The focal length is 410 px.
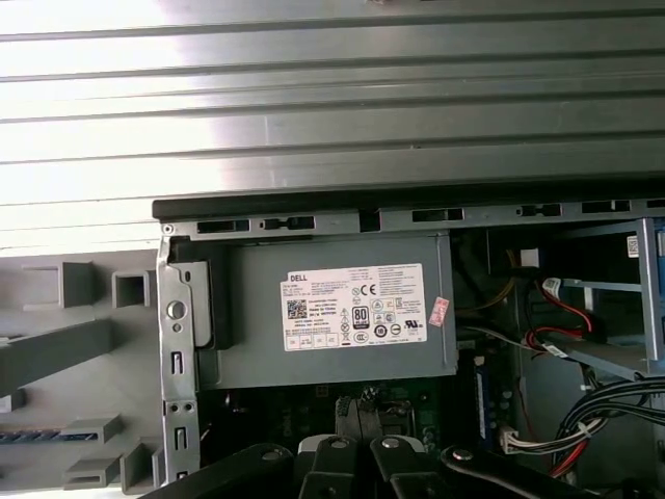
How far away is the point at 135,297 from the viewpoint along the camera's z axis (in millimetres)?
354

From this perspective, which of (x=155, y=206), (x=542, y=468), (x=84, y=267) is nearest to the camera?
(x=155, y=206)

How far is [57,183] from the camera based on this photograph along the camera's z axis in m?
0.378

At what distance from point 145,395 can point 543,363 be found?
36.3cm

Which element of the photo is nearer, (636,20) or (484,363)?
(484,363)

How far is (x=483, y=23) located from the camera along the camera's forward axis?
0.388m

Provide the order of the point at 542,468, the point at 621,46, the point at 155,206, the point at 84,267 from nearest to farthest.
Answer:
the point at 155,206 < the point at 542,468 < the point at 84,267 < the point at 621,46

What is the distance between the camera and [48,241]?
377 mm

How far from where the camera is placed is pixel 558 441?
317 millimetres

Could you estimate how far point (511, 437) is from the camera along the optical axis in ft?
1.114

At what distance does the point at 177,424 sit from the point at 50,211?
0.921ft

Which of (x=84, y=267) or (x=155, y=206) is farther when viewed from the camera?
(x=84, y=267)

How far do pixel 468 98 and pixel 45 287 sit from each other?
0.426 m

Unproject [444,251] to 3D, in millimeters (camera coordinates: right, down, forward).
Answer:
(62, -2, 224)

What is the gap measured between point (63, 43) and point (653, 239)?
0.492m

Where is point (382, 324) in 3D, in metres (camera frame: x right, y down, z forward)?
(0.028, 0.038, 0.223)

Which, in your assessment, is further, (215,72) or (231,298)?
(215,72)

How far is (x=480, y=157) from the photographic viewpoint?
0.384 meters

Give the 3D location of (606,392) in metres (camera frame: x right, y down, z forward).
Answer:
(0.209, 0.104, 0.309)

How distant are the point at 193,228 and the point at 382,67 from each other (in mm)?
266

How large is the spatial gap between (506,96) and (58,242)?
440mm

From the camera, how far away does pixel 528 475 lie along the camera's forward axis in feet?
0.291

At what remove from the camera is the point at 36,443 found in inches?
14.27
